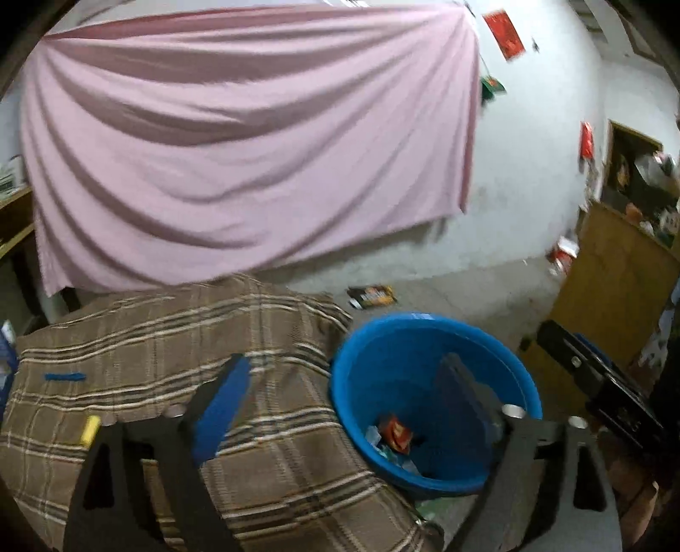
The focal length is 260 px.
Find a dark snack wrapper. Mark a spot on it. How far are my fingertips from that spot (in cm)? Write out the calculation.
Where the fingertips would meet: pixel (340, 354), depth: about 13.1 cm
Dark snack wrapper: pixel (372, 296), depth: about 119.6 cm
Forward = object depth - fingertip depth = 119.6 - 13.1 = 106.5 cm
Right of the fingertips: about 14.5 cm
Down from the fingertips: about 1.3 cm
Total distance = sqrt(forward^2 + right^2 + down^2) = sqrt(106.5^2 + 14.5^2 + 1.3^2) = 107.5 cm
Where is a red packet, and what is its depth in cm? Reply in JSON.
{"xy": [395, 433], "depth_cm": 42.3}
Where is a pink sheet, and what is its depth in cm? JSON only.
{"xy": [247, 140], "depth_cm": 68.7}
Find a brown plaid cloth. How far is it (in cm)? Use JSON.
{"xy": [170, 340], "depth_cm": 20.9}
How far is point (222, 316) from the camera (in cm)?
23.5
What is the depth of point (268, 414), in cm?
17.6
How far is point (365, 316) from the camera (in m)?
1.076
